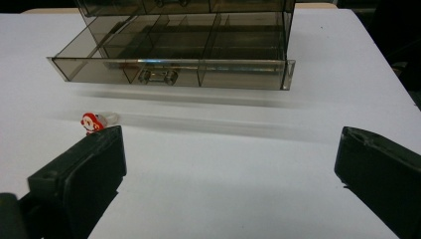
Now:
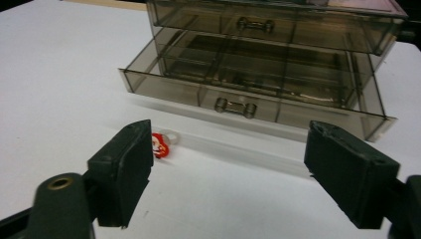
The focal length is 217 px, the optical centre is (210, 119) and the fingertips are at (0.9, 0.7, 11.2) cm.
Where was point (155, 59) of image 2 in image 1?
[94, 49]
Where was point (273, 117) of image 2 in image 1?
[196, 81]
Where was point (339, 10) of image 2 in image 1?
out of view
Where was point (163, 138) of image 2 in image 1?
[98, 117]
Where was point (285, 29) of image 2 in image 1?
[201, 0]
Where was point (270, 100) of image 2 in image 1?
[190, 64]
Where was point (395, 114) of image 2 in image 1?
[324, 68]
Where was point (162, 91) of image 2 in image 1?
[96, 75]
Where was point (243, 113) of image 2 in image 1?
[164, 80]
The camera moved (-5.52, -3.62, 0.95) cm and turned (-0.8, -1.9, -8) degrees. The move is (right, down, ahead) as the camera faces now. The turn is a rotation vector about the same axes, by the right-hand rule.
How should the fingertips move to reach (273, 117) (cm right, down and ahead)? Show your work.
Match in image 1: (196, 81)
Lens distortion: small
Without the rotation = (196, 81) rotated by (0.8, 1.9, 8) degrees = (209, 77)
Parallax in x = 209 - 273 = -64 px
Pixels from centre = 209 - 210 = -1 px
Depth = (focal length · move right - pixels from centre · move ahead) / parallax = (217 · (-5.52) - (-1) · 0.95) / (-64) = (-1197.84 - (-0.95)) / (-64) = -1196.89 / (-64) = 18.7 cm
Right of the camera = (x - centre x) · depth / focal length = (273 - 210) · 18.7 / 217 = 5.4 cm
Down from the camera = (y - centre y) · depth / focal length = (117 - 119) · 18.7 / 217 = -0.2 cm
From the fingertips = (right, down, depth) - fingertips = (5.4, -0.2, 18.7) - (0.9, 0.7, 11.2) = (4.5, -0.9, 7.5) cm
Would closing now pinch that exact spot? no
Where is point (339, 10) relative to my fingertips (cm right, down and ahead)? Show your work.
Match in image 1: out of view, so can't triangulate
Depth ≈ 17.8 cm
Right of the camera = (x - centre x) · depth / focal length = (339 - 210) · 17.8 / 217 = 10.6 cm
Down from the camera = (y - centre y) · depth / focal length = (10 - 119) · 17.8 / 217 = -8.9 cm
From the fingertips = (right, down, depth) - fingertips = (10.6, -8.9, 17.8) - (0.9, 0.7, 11.2) = (9.7, -9.6, 6.6) cm
Would closing now pinch that exact spot? no
